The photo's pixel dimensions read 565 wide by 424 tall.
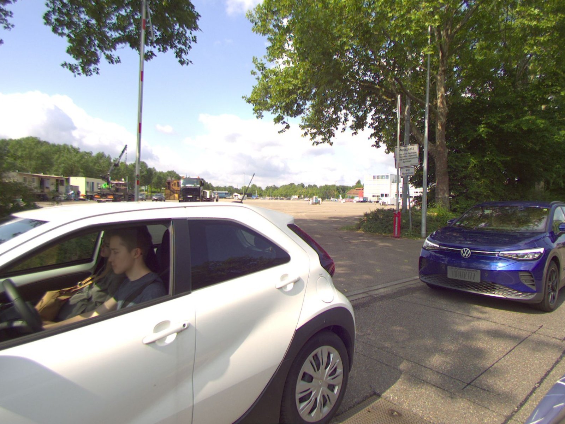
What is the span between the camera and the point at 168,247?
10.2 ft

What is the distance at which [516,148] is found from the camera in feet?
63.4

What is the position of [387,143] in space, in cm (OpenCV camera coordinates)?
(719, -447, 2388)

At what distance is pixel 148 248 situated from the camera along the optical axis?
3.05 meters

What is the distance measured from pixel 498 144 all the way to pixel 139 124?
68.9ft

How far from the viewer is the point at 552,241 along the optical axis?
4970 millimetres

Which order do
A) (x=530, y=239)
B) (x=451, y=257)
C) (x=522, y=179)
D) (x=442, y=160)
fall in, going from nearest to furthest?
(x=530, y=239), (x=451, y=257), (x=442, y=160), (x=522, y=179)

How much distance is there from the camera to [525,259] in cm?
478

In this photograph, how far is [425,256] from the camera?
586 centimetres

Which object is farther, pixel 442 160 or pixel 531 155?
pixel 531 155

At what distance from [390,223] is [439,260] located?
8.97m

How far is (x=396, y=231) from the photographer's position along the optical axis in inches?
516

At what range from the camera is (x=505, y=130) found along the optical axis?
18.6 m

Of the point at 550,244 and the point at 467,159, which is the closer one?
the point at 550,244

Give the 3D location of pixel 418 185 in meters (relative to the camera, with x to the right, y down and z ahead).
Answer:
(8.13, -1.54, 20.84)

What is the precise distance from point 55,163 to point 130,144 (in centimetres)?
6517

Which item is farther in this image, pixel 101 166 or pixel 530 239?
pixel 101 166

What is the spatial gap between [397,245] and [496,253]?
6.00 meters

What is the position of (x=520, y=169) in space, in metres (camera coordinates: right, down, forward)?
(15.90, -2.74, 23.14)

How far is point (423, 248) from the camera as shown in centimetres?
592

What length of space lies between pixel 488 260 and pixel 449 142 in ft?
47.9

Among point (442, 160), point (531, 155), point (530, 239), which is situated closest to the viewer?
point (530, 239)

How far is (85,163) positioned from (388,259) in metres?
67.8
